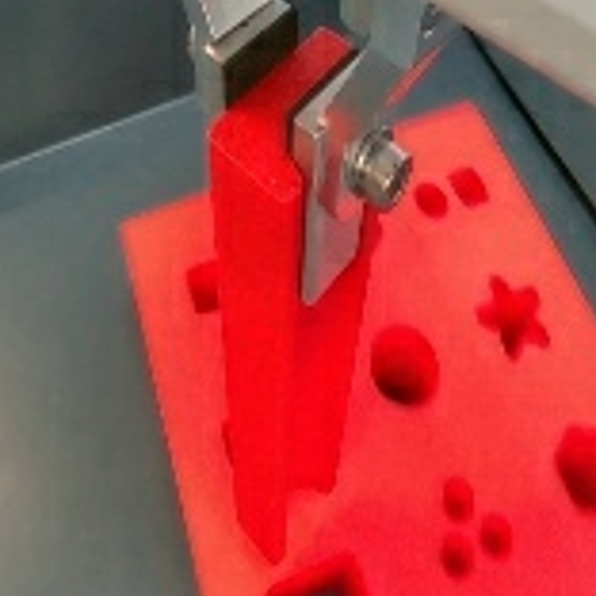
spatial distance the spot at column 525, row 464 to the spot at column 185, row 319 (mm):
175
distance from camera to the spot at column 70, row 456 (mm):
322
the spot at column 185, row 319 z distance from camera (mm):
307
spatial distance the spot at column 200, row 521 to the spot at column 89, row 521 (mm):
82
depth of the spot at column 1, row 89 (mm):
386
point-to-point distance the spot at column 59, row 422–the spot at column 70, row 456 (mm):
18
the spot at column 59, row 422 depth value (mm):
330
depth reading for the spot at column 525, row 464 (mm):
287
